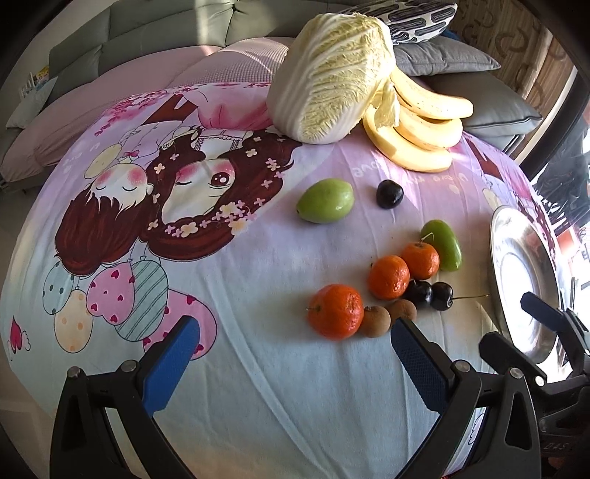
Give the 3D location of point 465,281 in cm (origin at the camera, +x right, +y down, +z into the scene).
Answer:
(18.6, 3.0, 19.2)

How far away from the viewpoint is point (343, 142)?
0.259 metres

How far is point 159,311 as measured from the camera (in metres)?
0.157

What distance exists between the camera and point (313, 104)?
0.187 m

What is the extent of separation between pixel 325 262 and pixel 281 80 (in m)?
0.188

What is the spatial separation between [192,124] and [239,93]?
11.8 centimetres

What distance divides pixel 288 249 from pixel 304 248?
0.013 meters

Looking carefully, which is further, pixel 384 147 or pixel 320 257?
pixel 384 147

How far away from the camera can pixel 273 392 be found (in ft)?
0.461

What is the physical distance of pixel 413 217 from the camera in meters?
0.221

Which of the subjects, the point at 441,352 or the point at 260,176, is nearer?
the point at 441,352

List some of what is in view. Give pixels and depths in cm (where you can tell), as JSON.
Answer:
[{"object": "steel bowl", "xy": [495, 235]}, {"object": "napa cabbage", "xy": [332, 74], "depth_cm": 15.2}, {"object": "lone dark cherry", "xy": [389, 193], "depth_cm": 20.9}]

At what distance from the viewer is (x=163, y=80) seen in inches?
15.44

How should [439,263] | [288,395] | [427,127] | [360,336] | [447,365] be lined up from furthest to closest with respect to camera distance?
[427,127], [439,263], [360,336], [288,395], [447,365]

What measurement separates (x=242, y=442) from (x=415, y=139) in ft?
1.166

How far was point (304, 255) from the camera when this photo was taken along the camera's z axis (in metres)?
0.191

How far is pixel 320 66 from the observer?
0.149 meters

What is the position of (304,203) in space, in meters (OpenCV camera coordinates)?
(0.009, -0.043, 0.190)
